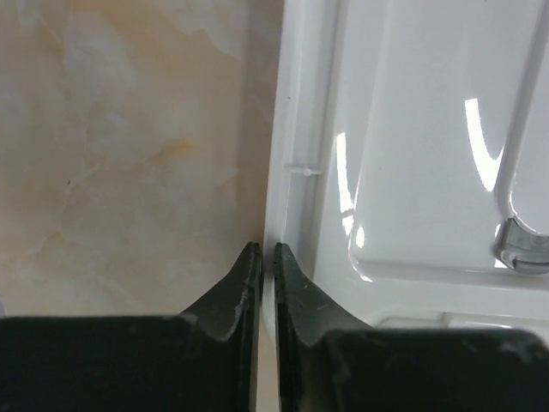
If I drew a straight line from point (198, 53) to the white lid seen at (430, 155), how long would it be, in cm? Reply in plain English.
The distance of point (198, 53) from the white lid seen at (430, 155) is about 9.2 cm.
Measure point (533, 45) to point (198, 137), straight line. Answer in cm. Reply in plain English.
Measured point to point, point (533, 45) and point (198, 137) are 12.1 cm apart.
Where along the depth axis is point (111, 254), counting from the camera, in cm? Reply in plain English.
The distance between the lens and point (111, 254) is 15.3 cm.
